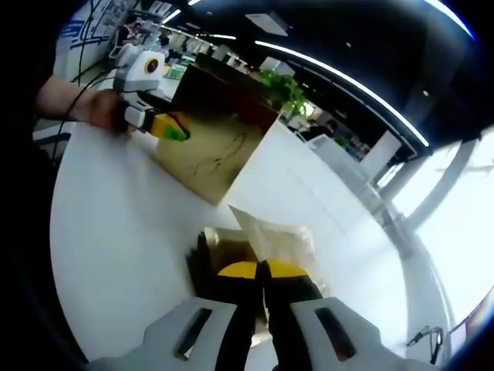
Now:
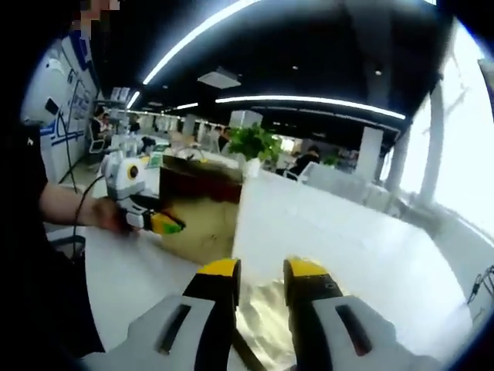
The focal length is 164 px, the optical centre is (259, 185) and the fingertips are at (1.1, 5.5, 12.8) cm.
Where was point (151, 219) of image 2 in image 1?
[154, 117]
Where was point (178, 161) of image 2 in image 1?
[212, 64]
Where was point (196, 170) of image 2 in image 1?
[231, 77]
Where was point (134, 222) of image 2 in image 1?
[133, 119]
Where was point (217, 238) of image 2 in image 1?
[221, 164]
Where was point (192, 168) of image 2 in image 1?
[227, 73]
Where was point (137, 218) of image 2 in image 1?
[137, 114]
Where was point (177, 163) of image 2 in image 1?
[210, 66]
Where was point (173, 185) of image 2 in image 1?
[195, 87]
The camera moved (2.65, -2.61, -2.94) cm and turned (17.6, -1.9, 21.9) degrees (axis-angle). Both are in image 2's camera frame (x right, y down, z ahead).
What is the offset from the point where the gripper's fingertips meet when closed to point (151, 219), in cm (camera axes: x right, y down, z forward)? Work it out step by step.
In image 1: (154, 117)
Lens distortion: too large to triangulate
Estimated depth ≈ 20.4 cm
Right of the camera ≈ -16.3 cm
Down from the camera ≈ 5.0 cm
From the fingertips = (right, down, depth) - fingertips = (-16.3, 5.0, 20.4) - (1.1, 5.5, 12.8) = (-17.4, -0.5, 7.6) cm
Would the fingertips close on that exact spot? no
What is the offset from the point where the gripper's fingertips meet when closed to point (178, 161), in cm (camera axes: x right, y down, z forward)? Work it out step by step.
In image 1: (212, 64)
Lens distortion: too large to triangulate
Estimated depth ≈ 21.0 cm
Right of the camera ≈ -11.5 cm
Down from the camera ≈ -3.4 cm
From the fingertips = (right, down, depth) - fingertips = (-11.5, -3.4, 21.0) - (1.1, 5.5, 12.8) = (-12.6, -8.9, 8.2) cm
Would the fingertips close on that exact spot? no
